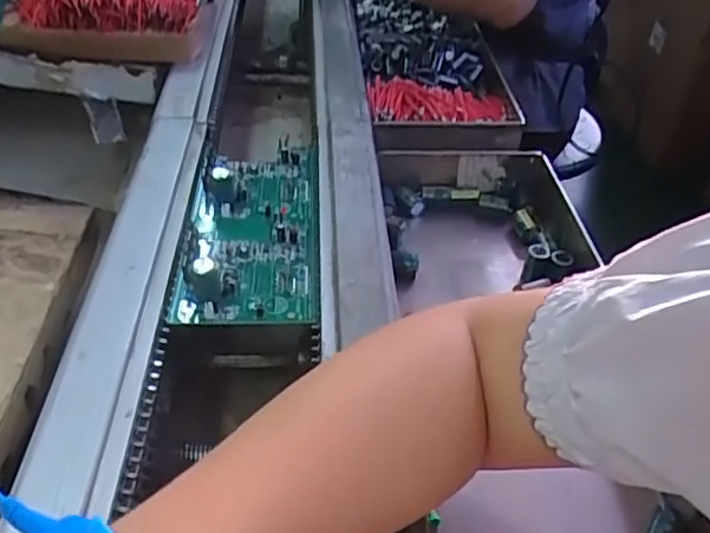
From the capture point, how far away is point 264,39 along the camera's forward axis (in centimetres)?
100.4

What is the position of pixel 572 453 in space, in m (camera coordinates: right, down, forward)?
(0.092, 0.079, 0.288)

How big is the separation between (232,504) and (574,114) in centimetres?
100.3

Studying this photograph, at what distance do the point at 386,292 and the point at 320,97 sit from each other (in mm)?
272

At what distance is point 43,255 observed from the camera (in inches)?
19.79

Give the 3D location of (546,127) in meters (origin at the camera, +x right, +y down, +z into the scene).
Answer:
(0.288, -0.210, 1.025)

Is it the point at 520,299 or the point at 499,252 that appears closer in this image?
the point at 520,299

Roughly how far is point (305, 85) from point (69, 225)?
0.442m

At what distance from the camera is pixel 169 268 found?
0.460m

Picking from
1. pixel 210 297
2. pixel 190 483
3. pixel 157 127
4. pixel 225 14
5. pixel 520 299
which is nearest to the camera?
pixel 190 483

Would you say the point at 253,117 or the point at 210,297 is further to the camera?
the point at 253,117

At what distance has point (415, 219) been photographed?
613mm

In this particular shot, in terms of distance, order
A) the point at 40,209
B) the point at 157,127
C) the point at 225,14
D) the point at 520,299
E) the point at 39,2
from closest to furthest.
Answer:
1. the point at 520,299
2. the point at 40,209
3. the point at 157,127
4. the point at 39,2
5. the point at 225,14

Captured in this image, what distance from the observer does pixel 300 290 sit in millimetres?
459

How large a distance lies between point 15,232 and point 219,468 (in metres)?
0.337

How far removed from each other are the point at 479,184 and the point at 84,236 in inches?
13.52

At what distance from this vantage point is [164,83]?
0.694m

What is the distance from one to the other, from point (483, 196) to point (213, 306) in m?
0.292

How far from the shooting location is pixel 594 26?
3.260 feet

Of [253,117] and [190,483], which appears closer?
[190,483]

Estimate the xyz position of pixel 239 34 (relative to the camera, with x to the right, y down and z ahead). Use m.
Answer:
(-0.155, -0.310, 0.906)

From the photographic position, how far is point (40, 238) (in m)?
0.515

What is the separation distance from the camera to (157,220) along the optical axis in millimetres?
488
